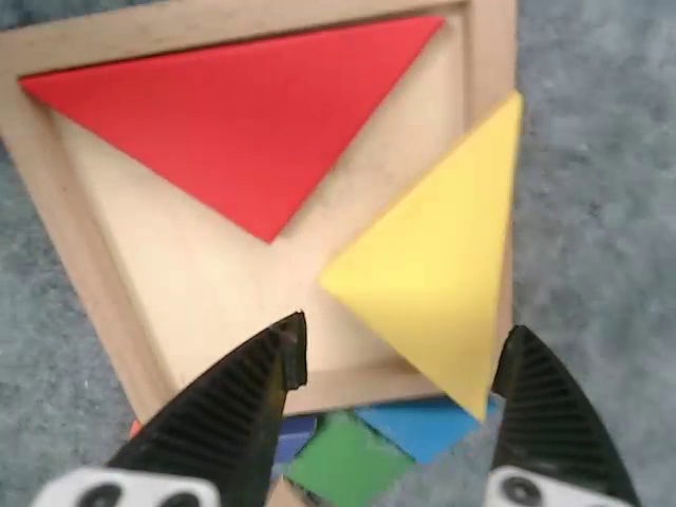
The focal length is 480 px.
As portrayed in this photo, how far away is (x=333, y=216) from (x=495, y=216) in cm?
4.4

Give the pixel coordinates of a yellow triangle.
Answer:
(444, 254)

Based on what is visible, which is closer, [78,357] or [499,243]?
[499,243]

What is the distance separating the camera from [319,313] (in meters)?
0.148

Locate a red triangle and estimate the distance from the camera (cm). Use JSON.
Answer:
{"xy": [237, 116], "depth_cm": 11.6}

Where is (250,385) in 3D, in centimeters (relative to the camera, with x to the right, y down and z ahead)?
(-1.6, 2.8, 9.7)

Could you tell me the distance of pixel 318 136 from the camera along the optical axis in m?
0.119

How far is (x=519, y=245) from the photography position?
146mm

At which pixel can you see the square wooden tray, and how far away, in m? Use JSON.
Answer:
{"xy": [100, 307], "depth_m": 0.137}

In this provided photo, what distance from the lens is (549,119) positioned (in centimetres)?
13.0

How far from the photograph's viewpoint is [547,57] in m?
0.124

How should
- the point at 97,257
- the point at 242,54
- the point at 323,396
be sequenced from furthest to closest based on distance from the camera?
the point at 323,396, the point at 97,257, the point at 242,54

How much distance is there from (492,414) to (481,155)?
105 millimetres

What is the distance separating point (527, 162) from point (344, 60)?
2.37 inches

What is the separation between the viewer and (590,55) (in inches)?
4.88

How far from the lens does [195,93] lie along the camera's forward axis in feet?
0.372

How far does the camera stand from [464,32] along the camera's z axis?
0.370ft

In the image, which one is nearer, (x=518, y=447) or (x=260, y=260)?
(x=518, y=447)

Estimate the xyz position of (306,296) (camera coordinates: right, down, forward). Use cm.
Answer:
(-0.8, 1.5, 14.7)

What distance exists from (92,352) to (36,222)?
0.151 feet
